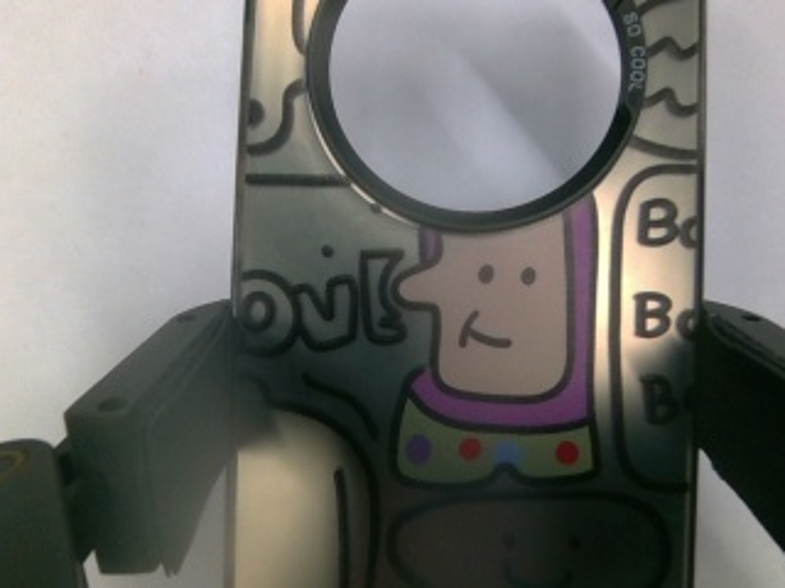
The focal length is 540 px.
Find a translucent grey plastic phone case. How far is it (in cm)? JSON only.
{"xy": [464, 361], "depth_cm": 7.7}
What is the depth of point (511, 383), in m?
0.08
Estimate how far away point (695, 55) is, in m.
0.08
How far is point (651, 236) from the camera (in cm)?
7.7
